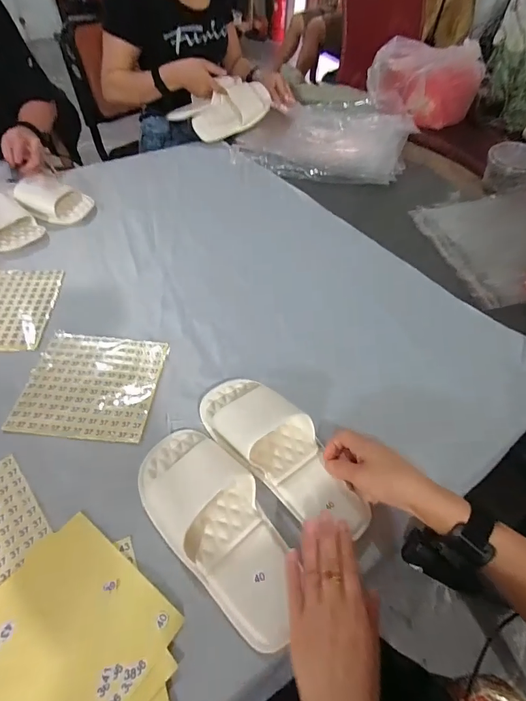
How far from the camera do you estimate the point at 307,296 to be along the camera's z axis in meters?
0.621

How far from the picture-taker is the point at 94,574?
1.213 ft

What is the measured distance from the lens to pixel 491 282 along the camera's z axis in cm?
70.9

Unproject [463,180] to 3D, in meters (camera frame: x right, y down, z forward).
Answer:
(0.506, -0.428, 0.944)

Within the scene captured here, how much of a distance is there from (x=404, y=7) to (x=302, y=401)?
2.281m

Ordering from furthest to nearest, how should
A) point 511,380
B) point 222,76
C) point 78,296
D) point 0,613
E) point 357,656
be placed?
point 222,76, point 78,296, point 511,380, point 0,613, point 357,656

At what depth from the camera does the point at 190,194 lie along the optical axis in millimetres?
840

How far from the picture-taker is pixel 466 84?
1102 mm

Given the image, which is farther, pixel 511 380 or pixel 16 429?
pixel 511 380

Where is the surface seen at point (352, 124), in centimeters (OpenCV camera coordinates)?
(24.7, -62.4, 103.7)

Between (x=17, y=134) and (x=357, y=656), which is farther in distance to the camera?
(x=17, y=134)

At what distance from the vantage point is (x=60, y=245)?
27.26 inches

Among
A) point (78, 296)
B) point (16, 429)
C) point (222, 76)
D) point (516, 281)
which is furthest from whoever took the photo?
point (222, 76)

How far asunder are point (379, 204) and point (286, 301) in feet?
2.104

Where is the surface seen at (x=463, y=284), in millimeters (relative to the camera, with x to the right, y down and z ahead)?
(370, -121, 690)

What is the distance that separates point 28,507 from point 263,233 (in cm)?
61.0

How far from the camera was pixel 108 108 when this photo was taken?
135.6 centimetres

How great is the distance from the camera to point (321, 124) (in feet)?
3.472

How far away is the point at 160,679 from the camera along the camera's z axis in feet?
1.066

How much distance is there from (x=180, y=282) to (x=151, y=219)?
0.216 m

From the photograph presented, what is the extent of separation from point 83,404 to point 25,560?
178mm

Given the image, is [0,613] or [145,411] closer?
[0,613]

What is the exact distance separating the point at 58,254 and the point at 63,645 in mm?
584
